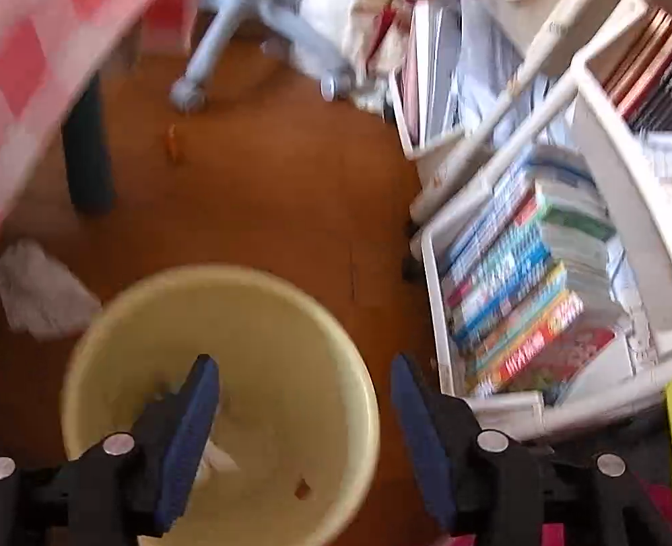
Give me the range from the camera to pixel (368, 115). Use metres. 0.836 m.
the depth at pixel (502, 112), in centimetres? 48.7 cm.
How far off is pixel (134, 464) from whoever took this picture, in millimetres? 67 mm.
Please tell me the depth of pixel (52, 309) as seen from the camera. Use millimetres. 423 mm.
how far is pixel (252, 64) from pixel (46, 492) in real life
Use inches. 35.0 in.
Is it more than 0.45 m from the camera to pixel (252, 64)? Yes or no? Yes.
